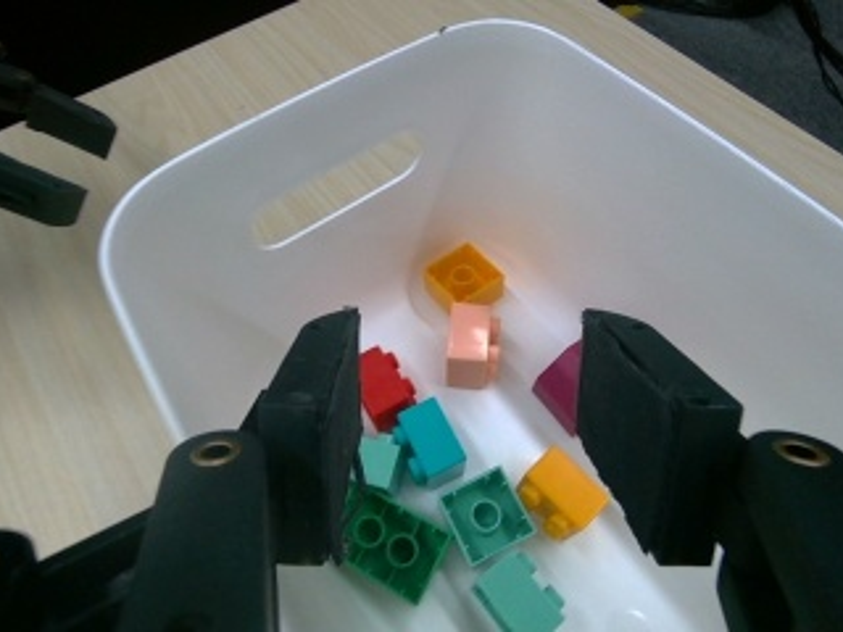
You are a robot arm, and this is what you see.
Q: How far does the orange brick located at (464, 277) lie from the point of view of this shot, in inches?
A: Around 12.3in
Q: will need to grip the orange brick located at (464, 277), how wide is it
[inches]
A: Around 1.4in
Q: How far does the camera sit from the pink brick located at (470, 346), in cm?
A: Around 27.4cm
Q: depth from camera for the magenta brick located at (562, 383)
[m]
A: Around 0.272m
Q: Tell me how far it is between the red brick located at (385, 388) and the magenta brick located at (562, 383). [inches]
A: Around 3.3in
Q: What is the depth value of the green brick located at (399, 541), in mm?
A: Around 244mm
